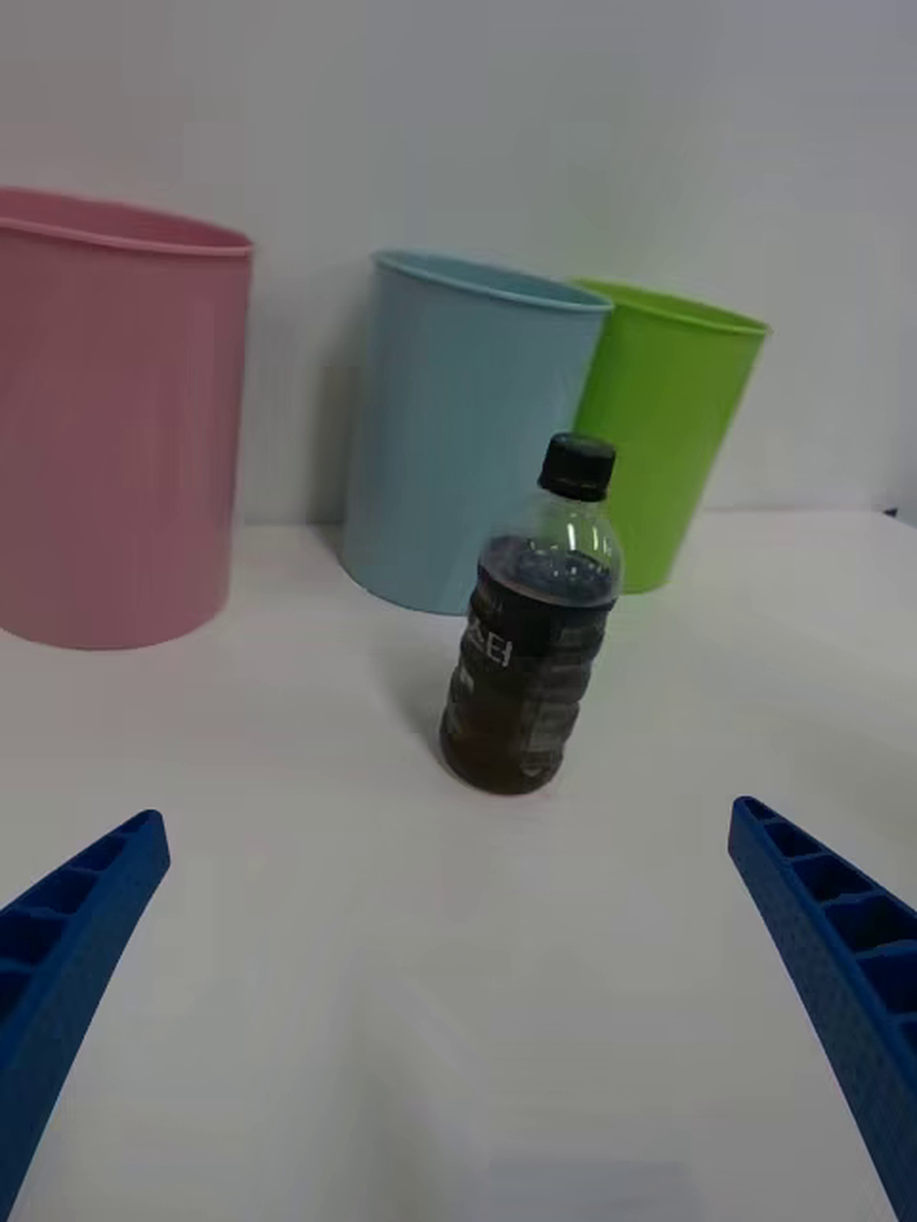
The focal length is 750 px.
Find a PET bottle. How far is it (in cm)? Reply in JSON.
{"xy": [532, 638], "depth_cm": 34.5}
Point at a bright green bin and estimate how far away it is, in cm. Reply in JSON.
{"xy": [669, 455], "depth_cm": 56.4}
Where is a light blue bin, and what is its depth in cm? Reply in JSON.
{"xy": [465, 455], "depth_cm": 48.1}
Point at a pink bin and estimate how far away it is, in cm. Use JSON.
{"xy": [109, 440], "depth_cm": 37.4}
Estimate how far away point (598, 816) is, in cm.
39.3
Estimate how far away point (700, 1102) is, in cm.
26.3
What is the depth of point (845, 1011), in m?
0.10
